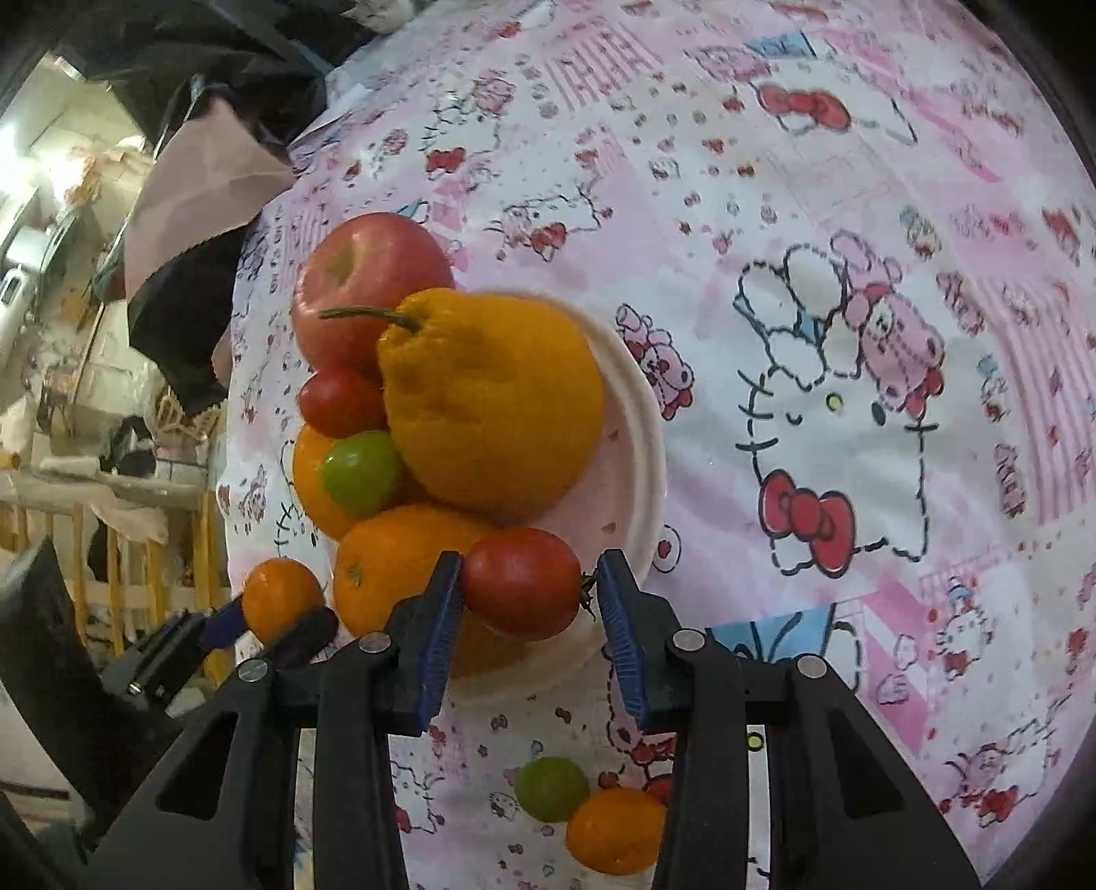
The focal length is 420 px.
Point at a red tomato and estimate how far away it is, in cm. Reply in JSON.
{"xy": [522, 582], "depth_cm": 10.6}
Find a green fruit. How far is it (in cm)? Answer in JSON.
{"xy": [552, 789], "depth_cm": 14.0}
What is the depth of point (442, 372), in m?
0.120
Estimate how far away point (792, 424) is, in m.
0.142
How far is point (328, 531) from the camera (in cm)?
18.3
